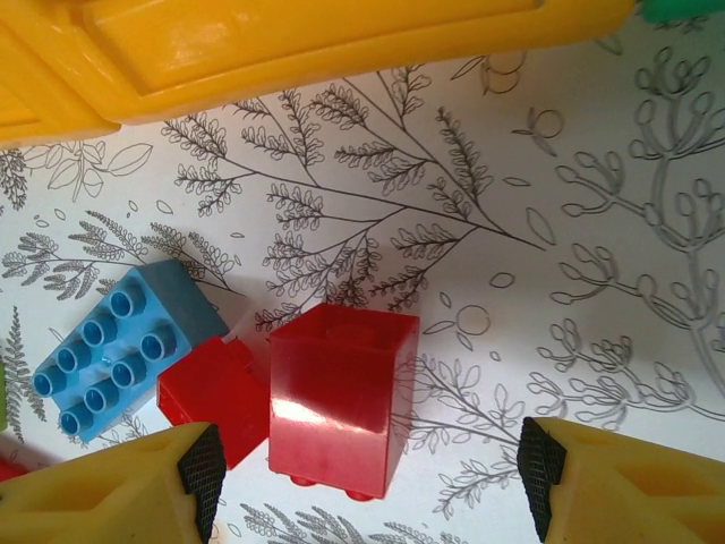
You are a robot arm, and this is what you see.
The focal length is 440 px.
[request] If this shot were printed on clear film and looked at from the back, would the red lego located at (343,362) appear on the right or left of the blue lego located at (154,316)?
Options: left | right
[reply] left
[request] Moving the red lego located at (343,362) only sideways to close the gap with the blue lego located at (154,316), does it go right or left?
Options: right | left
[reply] left
